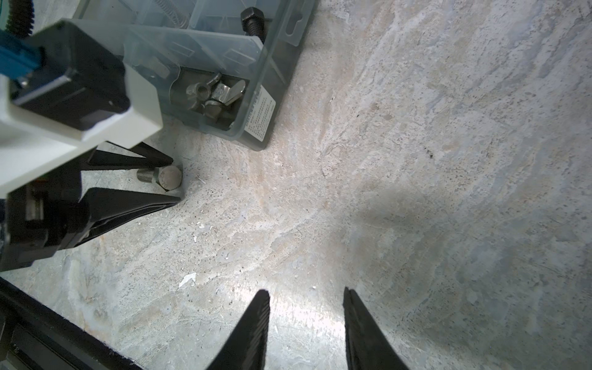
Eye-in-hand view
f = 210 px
the black screw at pixel (253, 19) sideways distance from gripper: Left: 4.4 cm
end effector to the black screw at pixel (253, 19) axial: 18.1 cm
Cam-frame end effector up/down to face the black screw at pixel (253, 19): Up
